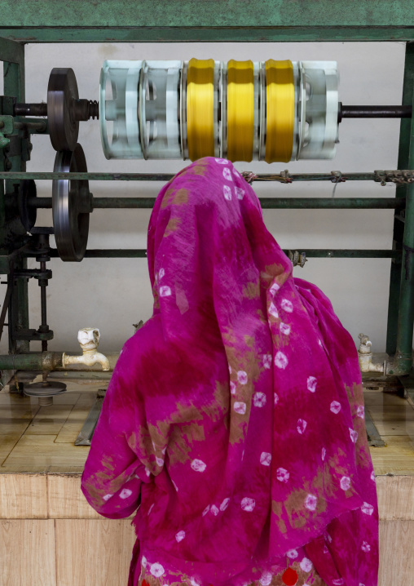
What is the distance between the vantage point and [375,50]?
3031mm

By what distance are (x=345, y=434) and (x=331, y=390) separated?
0.10 metres

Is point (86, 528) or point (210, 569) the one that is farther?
point (86, 528)

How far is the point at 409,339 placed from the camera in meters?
2.23

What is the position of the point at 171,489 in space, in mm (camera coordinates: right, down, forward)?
(-69, 384, 1347)

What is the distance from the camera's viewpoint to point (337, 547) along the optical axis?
140 cm

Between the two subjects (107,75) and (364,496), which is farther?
(107,75)

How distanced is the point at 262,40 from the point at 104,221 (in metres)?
1.37

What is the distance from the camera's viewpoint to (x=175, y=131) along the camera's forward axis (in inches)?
79.8

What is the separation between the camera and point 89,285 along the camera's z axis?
3.38m

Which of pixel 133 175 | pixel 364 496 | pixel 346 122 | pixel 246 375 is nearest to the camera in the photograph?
pixel 246 375

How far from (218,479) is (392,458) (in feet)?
3.16

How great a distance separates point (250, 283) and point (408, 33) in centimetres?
118

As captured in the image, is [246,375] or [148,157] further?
[148,157]

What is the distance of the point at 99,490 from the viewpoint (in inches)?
52.6

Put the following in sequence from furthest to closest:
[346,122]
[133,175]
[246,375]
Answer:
[346,122]
[133,175]
[246,375]

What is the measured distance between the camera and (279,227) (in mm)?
3230

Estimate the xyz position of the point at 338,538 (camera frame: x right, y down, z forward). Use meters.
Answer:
(0.27, 0.50, 1.40)

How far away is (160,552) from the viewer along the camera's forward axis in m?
1.34

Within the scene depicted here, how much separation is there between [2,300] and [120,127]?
1.58 meters

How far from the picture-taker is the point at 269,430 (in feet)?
4.31

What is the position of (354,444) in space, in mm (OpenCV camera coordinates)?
(294, 302, 1373)

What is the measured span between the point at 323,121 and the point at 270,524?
121 centimetres
